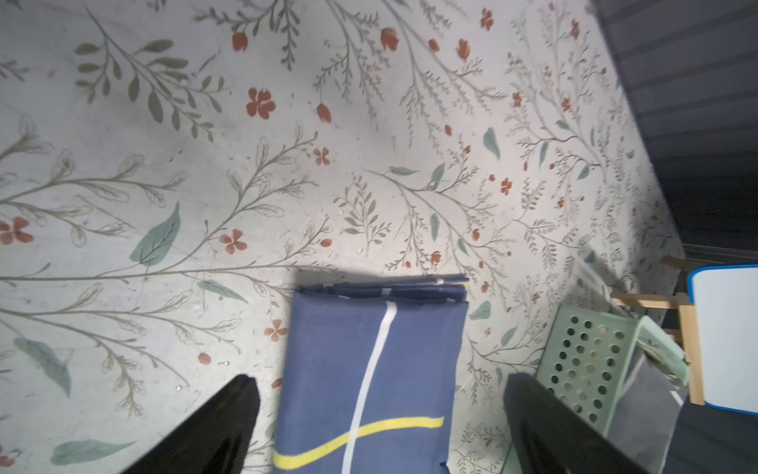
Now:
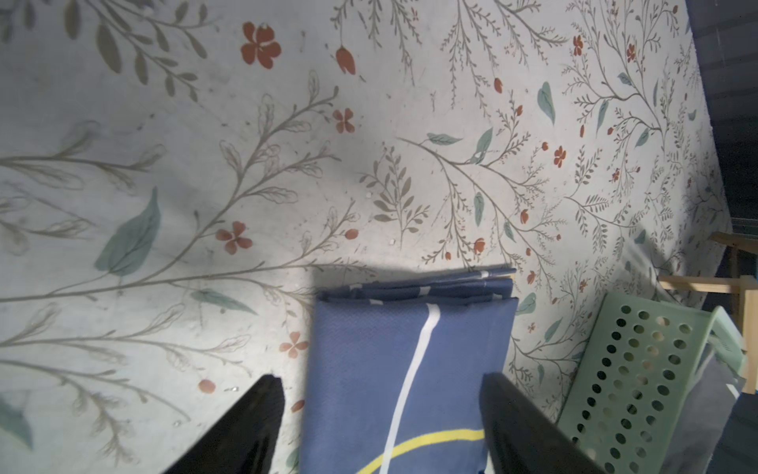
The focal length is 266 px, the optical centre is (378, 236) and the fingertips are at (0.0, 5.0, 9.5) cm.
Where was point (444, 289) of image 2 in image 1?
[404, 291]
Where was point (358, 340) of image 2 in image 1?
[326, 325]
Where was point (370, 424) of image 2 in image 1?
[337, 401]
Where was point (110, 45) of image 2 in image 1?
[156, 105]
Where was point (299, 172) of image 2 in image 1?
[285, 193]
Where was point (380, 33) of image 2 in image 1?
[351, 93]
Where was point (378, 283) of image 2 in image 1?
[347, 283]
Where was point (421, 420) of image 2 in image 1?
[383, 405]
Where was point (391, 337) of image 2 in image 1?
[354, 325]
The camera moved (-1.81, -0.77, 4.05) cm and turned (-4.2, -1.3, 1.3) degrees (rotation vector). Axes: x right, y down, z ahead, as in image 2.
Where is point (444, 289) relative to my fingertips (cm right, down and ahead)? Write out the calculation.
Match in image 1: (404, 291)
Lens distortion: small
With the camera's turn undone = (404, 291) rotated by (4.2, 1.3, -1.3) degrees = (411, 270)
Shift in x = 411 - 444 = -33 px
Pixels from centre = 411 - 378 = 33 px
Depth = (focal length × move right - pixels from centre × move ahead) / shift = (266 × (-1.81) - 33 × 4.05) / (-33) = (-481.46 - 133.65) / (-33) = -615.11 / (-33) = 18.6 cm
Right of the camera ≈ 4.7 cm
Down from the camera ≈ 3.5 cm
From the fingertips = (right, down, depth) - fingertips = (4.7, 3.5, 18.6) - (0.0, 5.0, 9.5) = (4.7, -1.5, 9.1) cm
Would closing now pinch that exact spot? no
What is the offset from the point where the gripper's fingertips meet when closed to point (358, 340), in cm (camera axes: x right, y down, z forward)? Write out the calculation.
Match in image 1: (326, 325)
Lens distortion: small
With the camera's turn undone = (326, 325) rotated by (4.2, 1.3, -1.3) degrees = (335, 305)
Shift in y = 305 - 340 = -35 px
Pixels from centre = 305 - 236 = 69 px
Depth = (focal length × move down - pixels from centre × move ahead) / shift = (266 × (-0.77) - 69 × 4.05) / (-35) = (-204.82 - 279.45) / (-35) = -484.27 / (-35) = 13.8 cm
Right of the camera ≈ -1.0 cm
Down from the camera ≈ 5.1 cm
From the fingertips = (right, down, depth) - fingertips = (-1.0, 5.1, 13.8) - (0.0, 5.0, 9.5) = (-1.0, 0.1, 4.3) cm
Would closing now pinch that exact spot? no
